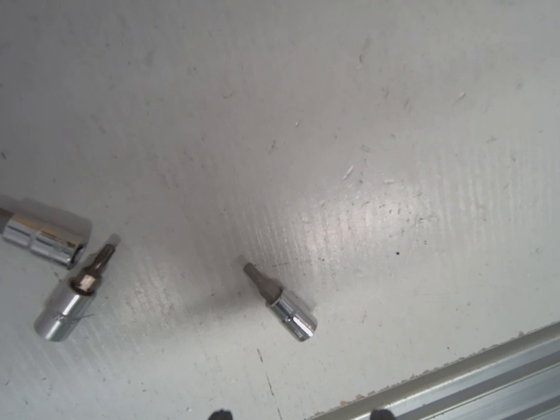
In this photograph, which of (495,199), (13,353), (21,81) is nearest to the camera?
(21,81)

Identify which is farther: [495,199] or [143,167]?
[495,199]

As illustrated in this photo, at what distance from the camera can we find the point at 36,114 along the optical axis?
10.7cm

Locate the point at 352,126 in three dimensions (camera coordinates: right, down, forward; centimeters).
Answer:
(2.7, -2.9, 12.9)

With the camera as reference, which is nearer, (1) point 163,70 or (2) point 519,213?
(1) point 163,70

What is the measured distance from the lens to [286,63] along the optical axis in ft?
0.39

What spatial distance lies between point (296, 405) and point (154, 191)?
0.11m

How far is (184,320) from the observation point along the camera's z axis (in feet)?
0.45

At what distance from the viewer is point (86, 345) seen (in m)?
0.13

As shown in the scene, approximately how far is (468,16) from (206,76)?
0.10 m

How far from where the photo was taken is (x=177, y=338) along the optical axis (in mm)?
137

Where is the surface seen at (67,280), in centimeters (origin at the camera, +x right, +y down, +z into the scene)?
(-7.5, 2.4, 11.7)

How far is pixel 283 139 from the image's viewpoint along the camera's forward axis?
12.5cm

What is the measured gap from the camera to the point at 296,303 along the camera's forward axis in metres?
0.14

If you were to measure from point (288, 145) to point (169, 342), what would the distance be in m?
0.09

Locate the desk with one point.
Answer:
(243, 57)

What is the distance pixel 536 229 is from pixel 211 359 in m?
0.15

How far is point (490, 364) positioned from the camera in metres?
0.17
